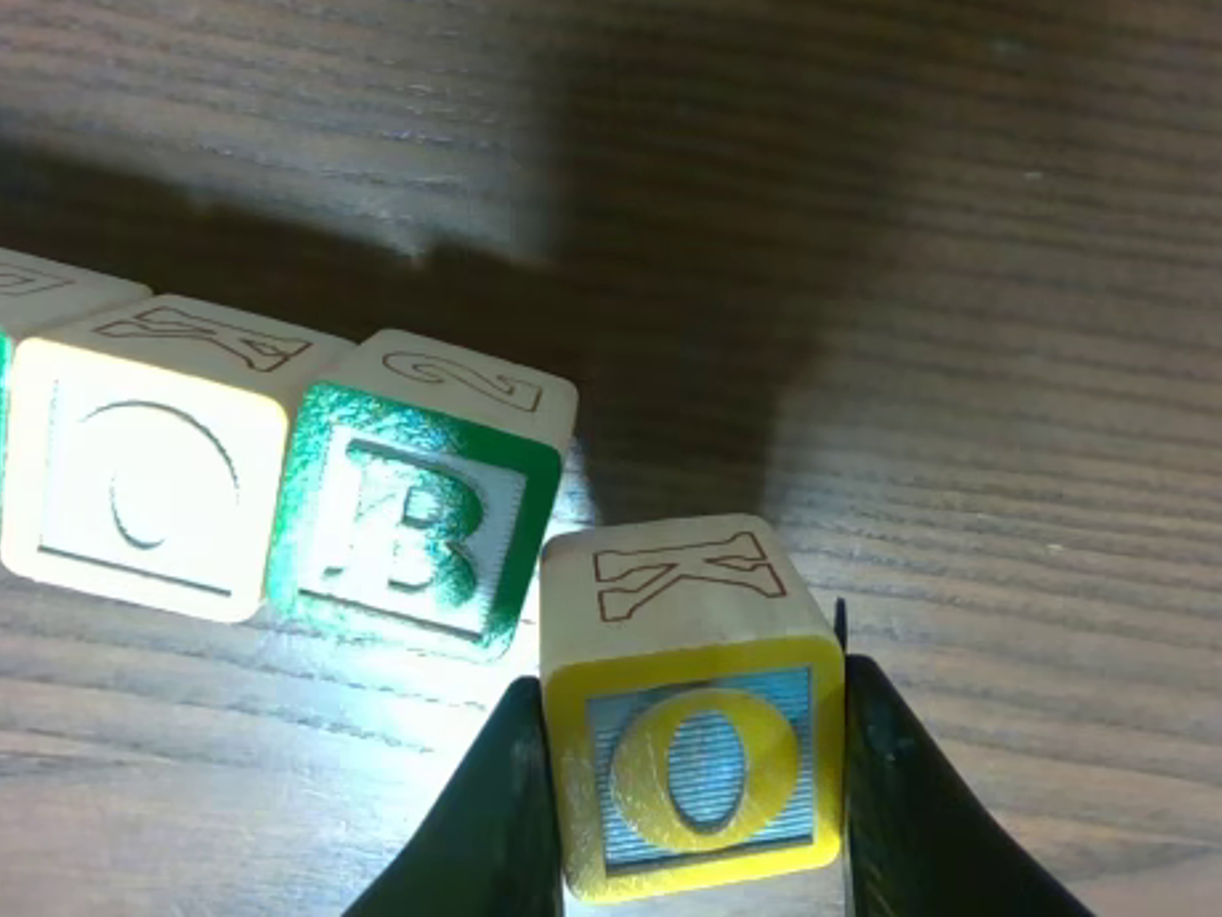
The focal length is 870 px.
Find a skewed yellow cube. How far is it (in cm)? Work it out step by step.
Position in the image: (689, 649)
Opposite edges: (549, 722), (844, 686)
Span in the image = √((844 - 549)² + (722 - 686)²) = 297 px
Actual span ≈ 3.0 cm
Depth = focal length · actual span / span in the image = 870 · 3.0 / 297 = 8.8 cm
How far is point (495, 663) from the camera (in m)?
0.14
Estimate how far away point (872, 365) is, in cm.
12.8
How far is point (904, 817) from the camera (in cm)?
6.7
